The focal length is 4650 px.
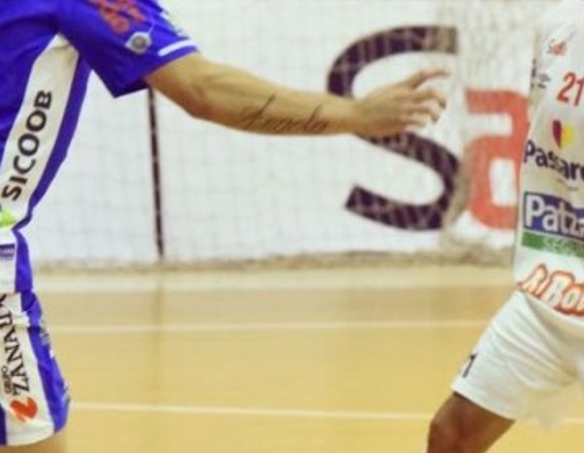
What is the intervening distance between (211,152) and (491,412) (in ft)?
54.1

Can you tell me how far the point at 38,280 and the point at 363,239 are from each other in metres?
2.14

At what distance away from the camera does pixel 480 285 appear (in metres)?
26.3

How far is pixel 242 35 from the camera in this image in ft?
91.4

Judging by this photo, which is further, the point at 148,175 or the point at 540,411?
the point at 148,175

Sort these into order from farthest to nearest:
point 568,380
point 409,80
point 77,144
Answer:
point 77,144 → point 568,380 → point 409,80

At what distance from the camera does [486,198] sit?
28.0m

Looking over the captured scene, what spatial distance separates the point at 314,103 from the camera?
8.59m

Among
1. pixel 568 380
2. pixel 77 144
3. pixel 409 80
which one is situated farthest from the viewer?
pixel 77 144

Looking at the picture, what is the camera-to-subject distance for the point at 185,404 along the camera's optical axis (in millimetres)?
18538

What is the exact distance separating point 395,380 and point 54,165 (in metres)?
10.9

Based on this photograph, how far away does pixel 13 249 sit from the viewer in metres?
8.79

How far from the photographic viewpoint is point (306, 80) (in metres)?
27.9

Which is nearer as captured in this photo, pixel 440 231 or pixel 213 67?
pixel 213 67

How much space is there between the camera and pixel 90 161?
2682cm

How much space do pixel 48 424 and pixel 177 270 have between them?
18.7m

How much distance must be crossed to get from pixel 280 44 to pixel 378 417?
10213 millimetres

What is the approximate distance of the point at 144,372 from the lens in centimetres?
2015

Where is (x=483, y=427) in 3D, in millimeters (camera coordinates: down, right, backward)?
(478, 455, -11051)

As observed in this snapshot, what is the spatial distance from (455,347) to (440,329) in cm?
122

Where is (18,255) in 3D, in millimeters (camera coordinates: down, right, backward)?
(56, -520, -8845)

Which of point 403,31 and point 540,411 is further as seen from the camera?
point 403,31

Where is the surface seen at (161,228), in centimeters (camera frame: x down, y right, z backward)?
(1, -77, -2745)
